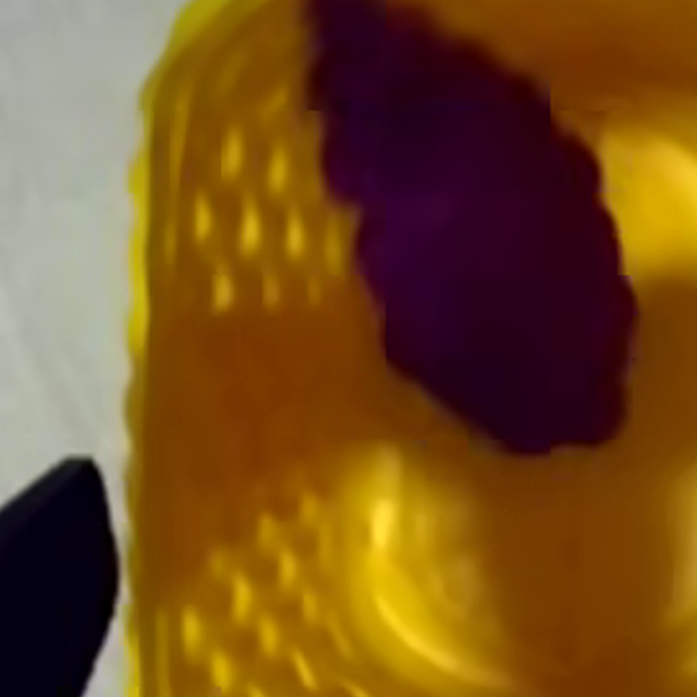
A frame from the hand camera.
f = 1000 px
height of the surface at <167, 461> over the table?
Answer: 9.6 cm.
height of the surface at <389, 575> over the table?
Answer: 2.6 cm.
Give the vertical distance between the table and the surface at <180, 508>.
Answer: 9.2 cm.
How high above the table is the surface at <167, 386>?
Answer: 9.8 cm.
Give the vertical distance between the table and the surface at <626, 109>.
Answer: 1.7 cm.
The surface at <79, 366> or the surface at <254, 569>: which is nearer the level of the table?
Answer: The surface at <79, 366>.
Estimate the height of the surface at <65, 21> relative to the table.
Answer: 0.0 cm.
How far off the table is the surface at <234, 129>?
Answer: 9.0 cm.
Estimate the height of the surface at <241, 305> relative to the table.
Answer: 7.8 cm.
